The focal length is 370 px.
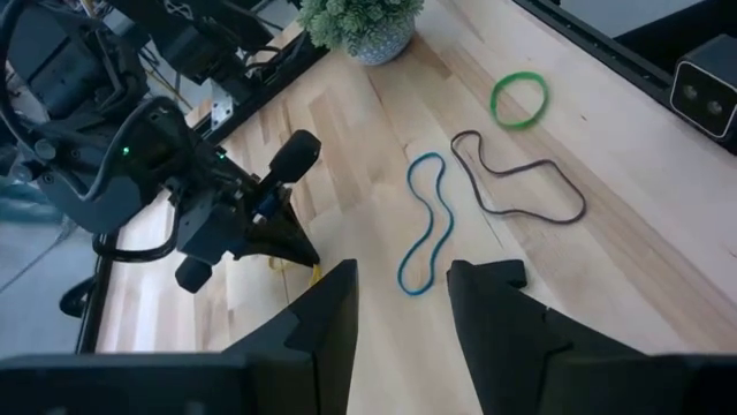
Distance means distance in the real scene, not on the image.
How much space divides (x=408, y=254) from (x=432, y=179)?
0.252ft

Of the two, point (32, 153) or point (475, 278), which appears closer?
point (475, 278)

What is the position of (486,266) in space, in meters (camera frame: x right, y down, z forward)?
(0.085, 0.041, 0.275)

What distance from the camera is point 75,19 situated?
28.0 centimetres

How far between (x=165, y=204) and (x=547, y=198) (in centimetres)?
59.5

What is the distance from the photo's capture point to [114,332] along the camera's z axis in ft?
1.75

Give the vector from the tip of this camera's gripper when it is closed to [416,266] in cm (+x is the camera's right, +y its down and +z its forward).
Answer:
(2.8, 2.9, 21.3)

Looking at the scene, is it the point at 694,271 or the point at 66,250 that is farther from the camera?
the point at 66,250

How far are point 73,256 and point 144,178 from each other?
347.8 centimetres

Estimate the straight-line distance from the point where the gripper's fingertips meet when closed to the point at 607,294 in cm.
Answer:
19.5

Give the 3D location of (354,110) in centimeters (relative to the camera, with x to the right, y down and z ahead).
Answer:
(-2.2, -12.8, 47.1)

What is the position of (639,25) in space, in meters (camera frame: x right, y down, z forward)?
(0.230, -0.159, 0.316)

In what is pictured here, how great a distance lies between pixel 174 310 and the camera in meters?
0.48

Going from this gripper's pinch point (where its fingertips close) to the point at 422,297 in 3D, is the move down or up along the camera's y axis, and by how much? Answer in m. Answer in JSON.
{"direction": "down", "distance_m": 0.052}

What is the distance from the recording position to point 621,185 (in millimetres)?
263

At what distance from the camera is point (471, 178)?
0.33 metres

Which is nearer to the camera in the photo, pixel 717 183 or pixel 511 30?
pixel 717 183

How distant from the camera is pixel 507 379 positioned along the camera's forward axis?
2.83 inches

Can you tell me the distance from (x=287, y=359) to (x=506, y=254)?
0.26 m

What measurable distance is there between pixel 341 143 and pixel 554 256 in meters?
0.28

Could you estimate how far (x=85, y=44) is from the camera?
0.28 m

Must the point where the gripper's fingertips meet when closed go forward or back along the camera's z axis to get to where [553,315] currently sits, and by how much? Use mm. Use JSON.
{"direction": "back", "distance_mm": 38}

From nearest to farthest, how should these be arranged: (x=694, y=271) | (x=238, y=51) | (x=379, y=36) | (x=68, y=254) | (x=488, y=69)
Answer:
(x=694, y=271) → (x=488, y=69) → (x=379, y=36) → (x=238, y=51) → (x=68, y=254)

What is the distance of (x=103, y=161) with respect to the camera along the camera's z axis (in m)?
0.24

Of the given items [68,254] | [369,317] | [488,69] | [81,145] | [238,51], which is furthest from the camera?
[68,254]

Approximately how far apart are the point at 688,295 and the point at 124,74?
1.345 feet

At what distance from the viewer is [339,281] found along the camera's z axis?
89 mm
